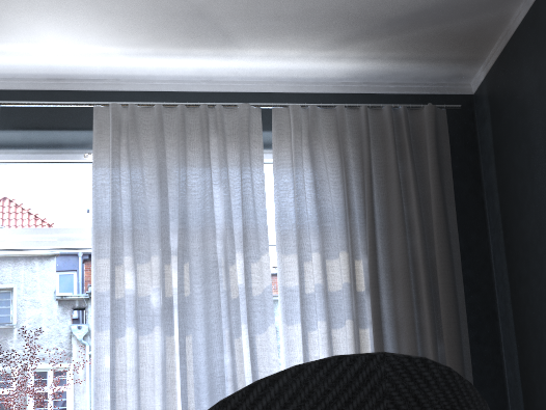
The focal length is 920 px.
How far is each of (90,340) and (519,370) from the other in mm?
2168

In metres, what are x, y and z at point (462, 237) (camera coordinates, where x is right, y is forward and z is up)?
(1.01, 4.87, -0.17)

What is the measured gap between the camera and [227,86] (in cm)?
503

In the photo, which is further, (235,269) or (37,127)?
(37,127)

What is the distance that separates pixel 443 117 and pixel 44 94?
209 centimetres

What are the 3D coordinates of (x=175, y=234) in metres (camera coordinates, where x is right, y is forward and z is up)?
(-0.47, 4.55, -0.14)

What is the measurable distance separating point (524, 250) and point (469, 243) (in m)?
0.50

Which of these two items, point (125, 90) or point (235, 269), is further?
point (125, 90)

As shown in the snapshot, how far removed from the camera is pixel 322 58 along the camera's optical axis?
15.9 ft

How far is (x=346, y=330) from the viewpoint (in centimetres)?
445

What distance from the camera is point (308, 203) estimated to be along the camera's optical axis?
15.3 feet

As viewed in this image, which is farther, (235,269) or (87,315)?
(87,315)

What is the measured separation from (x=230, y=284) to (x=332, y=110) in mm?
1106

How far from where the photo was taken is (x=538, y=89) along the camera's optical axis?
13.9 feet

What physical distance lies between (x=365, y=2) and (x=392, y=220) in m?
1.07

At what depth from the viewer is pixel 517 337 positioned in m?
4.48

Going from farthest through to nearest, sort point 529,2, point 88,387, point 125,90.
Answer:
1. point 125,90
2. point 88,387
3. point 529,2

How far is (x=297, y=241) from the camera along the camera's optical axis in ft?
14.9

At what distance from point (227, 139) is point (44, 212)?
105cm

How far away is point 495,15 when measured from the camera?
177 inches

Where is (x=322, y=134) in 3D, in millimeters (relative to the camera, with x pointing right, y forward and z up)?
(256, 4800, 361)

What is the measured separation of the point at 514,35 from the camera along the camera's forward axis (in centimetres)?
456

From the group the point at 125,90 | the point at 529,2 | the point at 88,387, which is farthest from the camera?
the point at 125,90
